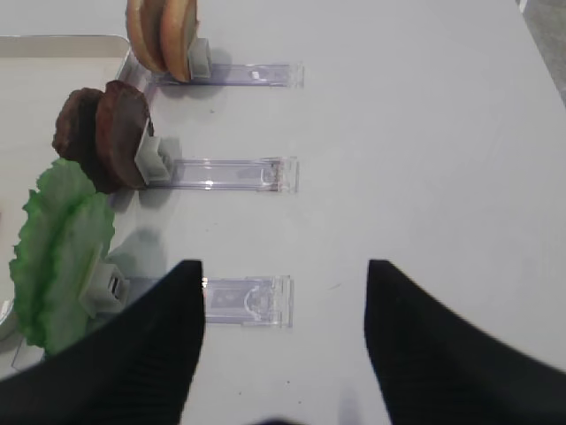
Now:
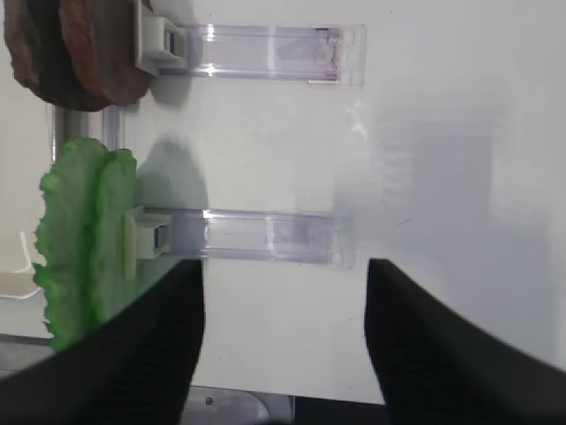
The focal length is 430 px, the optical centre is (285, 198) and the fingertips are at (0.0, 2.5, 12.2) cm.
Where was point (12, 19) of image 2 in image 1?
[66, 109]
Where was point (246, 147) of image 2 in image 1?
[205, 234]
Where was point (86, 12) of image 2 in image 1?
[114, 103]
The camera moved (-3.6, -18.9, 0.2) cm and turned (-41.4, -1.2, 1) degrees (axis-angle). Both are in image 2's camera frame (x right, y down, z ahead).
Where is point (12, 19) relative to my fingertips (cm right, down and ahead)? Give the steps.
Match in image 1: (66, 109)
Lens distortion: small
Without the rotation = (66, 109) rotated by (41.4, 1.2, -1) degrees = (-59, -360)
Parallax in y = -360 - 19 = -379 px
Pixels from centre = -360 - 198 = -558 px
Depth = (focal length * move down - pixels from centre * move ahead) / parallax = (430 * (-18.9) - (-558) * 0.2) / (-379) = (-8127 - (-111.6)) / (-379) = -8015.4 / (-379) = 21.1 cm
Right of the camera: about -13.2 cm
Down from the camera: about -8.8 cm
From the fingertips = (right, down, depth) - fingertips = (-13.2, -8.8, 21.1) - (0.0, 2.5, 12.2) = (-13.2, -11.3, 8.9) cm
Is that point where the fingertips would close? no
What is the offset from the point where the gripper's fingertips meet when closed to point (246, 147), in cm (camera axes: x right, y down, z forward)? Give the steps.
Match in image 1: (205, 234)
Lens distortion: small
Without the rotation = (205, 234) rotated by (41.4, 1.2, -1) degrees = (194, -119)
Parallax in y = -119 - 147 = -266 px
Pixels from centre = -119 - 198 = -317 px
Depth = (focal length * move down - pixels from centre * move ahead) / parallax = (430 * (-18.9) - (-317) * 0.2) / (-266) = (-8127 - (-63.4)) / (-266) = -8063.6 / (-266) = 30.3 cm
Right of the camera = (x - centre x) * depth / focal length = (246 - 285) * 30.3 / 430 = -2.7 cm
Down from the camera = (y - centre y) * depth / focal length = (147 - 198) * 30.3 / 430 = -3.6 cm
From the fingertips = (right, down, depth) - fingertips = (-2.7, -3.6, 30.3) - (0.0, 2.5, 12.2) = (-2.7, -6.1, 18.1) cm
Is that point where the fingertips would close? no
